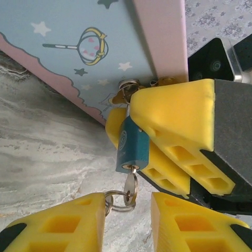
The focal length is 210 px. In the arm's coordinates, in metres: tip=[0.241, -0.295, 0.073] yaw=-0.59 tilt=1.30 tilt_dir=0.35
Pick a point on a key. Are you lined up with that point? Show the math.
Key: pixel (132, 184)
Spot straight below the gripper: (32, 205)
Gap right in the image ≈ -0.004 m
Gap up in the image ≈ 0.007 m
Image right, in the arm's axes = (cos(yaw), sin(yaw)) = (cos(-0.59), sin(-0.59)) = (0.831, -0.556)
Image up, in the arm's axes = (-sin(yaw), cos(yaw)) = (0.556, 0.831)
Move = gap right * image right + gap up * image up = -0.004 * (0.831, -0.556) + 0.007 * (0.556, 0.831) = (0.001, 0.008) m
Target = tip + move = (0.241, -0.295) + (0.001, 0.008) = (0.242, -0.287) m
Distance to move = sqrt(0.001^2 + 0.008^2) = 0.008 m
Lined up (within 0.02 m)? 0.008 < 0.02, so yes
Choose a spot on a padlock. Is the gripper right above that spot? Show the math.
Padlock: pixel (133, 149)
Spot straight below the gripper: (32, 205)
Gap right in the image ≈ -0.006 m, ignoring height (the point only appears right of the landing spot because of the viewpoint)
Gap up in the image ≈ 0.022 m
Image right, in the arm's axes = (cos(yaw), sin(yaw)) = (cos(-0.59), sin(-0.59)) = (0.831, -0.556)
Image up, in the arm's axes = (-sin(yaw), cos(yaw)) = (0.556, 0.831)
Move = gap right * image right + gap up * image up = -0.006 * (0.831, -0.556) + 0.022 * (0.556, 0.831) = (0.007, 0.022) m
Target = tip + move = (0.241, -0.295) + (0.007, 0.022) = (0.248, -0.273) m
Distance to move = sqrt(0.007^2 + 0.022^2) = 0.023 m
Lined up (within 0.02 m)? 0.023 >= 0.02, so no
